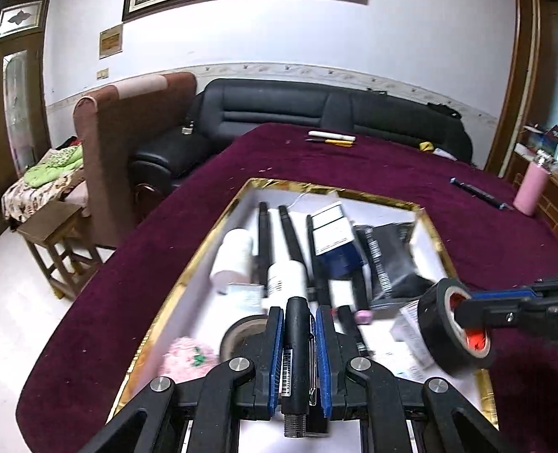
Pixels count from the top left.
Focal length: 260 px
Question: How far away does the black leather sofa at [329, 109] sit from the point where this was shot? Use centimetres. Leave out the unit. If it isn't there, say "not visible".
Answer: 137.7

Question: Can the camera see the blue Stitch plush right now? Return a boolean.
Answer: false

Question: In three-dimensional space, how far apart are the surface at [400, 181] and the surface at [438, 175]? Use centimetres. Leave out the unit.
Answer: 15.9

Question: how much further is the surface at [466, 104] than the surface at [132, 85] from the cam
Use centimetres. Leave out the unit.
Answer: 33.3

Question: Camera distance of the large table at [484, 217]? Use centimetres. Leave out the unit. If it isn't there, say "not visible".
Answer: 37.7

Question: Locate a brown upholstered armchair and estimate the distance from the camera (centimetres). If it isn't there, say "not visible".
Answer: [127, 134], 107.5 centimetres

